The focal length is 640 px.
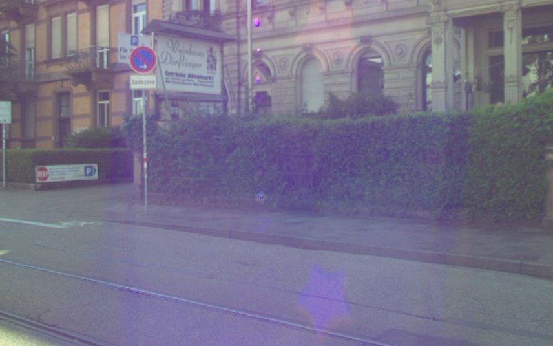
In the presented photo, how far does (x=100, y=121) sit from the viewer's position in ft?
94.4

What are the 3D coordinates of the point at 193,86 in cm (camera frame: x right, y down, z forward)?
(-238, -238, 1818)

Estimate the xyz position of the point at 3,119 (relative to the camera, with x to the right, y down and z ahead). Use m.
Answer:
(-9.58, -1.80, 22.17)

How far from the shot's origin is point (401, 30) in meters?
18.7

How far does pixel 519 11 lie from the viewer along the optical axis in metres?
14.6

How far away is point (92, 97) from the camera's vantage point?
1123 inches

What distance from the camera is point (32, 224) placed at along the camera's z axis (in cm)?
1337

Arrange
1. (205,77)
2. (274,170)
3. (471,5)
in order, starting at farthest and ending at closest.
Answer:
(205,77) → (471,5) → (274,170)

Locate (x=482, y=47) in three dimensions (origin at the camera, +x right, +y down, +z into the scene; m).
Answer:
(5.45, -3.24, 17.11)

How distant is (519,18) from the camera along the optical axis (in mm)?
14657

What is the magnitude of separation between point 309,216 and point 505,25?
20.7ft

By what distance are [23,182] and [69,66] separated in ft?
31.6

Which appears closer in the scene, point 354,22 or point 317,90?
point 354,22

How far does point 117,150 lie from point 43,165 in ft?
14.4

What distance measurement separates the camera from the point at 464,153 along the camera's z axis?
11311 millimetres

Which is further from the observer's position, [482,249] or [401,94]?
[401,94]

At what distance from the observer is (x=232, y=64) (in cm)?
2273

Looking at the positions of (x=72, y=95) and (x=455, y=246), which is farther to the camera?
(x=72, y=95)

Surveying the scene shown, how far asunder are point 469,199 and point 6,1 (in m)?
27.9

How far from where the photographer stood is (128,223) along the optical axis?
13.3 meters

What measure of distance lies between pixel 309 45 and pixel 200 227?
10185 mm

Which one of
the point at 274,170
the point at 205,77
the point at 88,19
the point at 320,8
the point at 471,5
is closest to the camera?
the point at 274,170

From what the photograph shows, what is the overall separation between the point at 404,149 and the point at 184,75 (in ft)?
26.2
